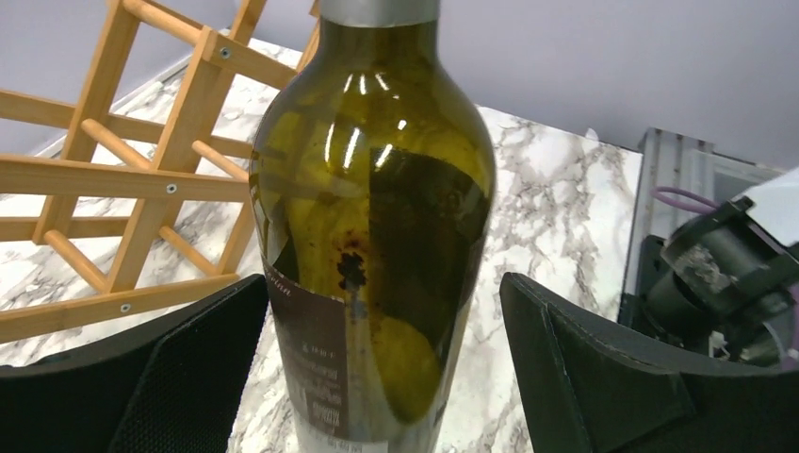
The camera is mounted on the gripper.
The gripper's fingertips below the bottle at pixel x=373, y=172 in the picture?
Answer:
yes
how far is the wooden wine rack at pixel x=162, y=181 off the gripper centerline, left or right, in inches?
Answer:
6.4 in left
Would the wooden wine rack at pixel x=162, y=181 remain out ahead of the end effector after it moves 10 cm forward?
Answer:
yes
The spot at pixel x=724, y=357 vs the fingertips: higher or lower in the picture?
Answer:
lower
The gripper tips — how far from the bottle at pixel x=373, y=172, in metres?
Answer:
about 0.065 m
